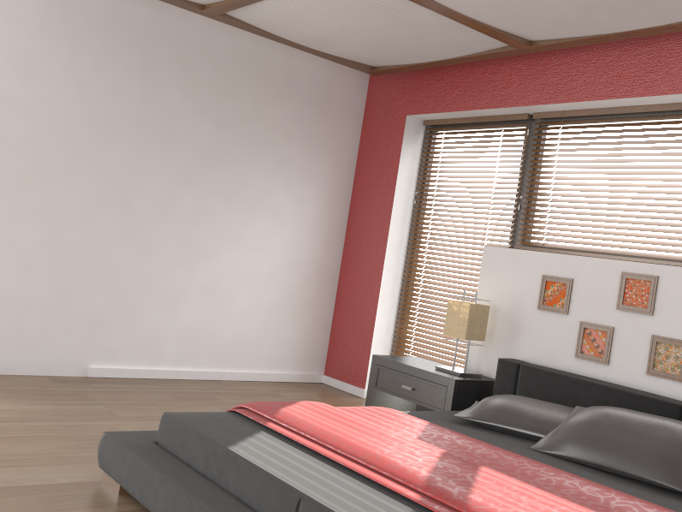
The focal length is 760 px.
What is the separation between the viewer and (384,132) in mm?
5766

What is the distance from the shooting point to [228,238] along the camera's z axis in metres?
5.34

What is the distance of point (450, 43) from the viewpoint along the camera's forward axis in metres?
4.52

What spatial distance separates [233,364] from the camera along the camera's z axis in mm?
5452

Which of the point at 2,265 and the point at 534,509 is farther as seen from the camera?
the point at 2,265

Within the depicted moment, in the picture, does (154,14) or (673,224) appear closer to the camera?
(673,224)

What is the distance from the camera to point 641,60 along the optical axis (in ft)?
13.7

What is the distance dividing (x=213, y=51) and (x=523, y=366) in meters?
2.88

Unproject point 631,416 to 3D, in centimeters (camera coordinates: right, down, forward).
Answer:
(119, 66, 317)

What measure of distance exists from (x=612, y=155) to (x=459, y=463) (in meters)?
2.54

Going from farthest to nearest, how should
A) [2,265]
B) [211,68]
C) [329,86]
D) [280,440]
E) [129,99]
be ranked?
[329,86]
[211,68]
[129,99]
[2,265]
[280,440]

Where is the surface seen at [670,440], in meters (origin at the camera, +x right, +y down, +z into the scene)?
(1.27, 0.71, 2.97)

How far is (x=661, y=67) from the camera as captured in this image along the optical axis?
13.4 ft

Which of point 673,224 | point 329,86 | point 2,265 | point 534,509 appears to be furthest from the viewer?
point 329,86

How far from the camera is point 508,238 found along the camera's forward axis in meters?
5.03

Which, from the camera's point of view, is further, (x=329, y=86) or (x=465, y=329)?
(x=329, y=86)

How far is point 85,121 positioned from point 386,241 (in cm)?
226

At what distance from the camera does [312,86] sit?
18.6 ft

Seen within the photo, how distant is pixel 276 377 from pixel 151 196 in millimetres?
1672

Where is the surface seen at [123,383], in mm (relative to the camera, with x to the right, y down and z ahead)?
(-1372, 802, 4769)

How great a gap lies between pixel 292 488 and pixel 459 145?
3.71 m

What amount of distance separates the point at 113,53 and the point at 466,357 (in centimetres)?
286

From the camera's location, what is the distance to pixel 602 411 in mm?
3251
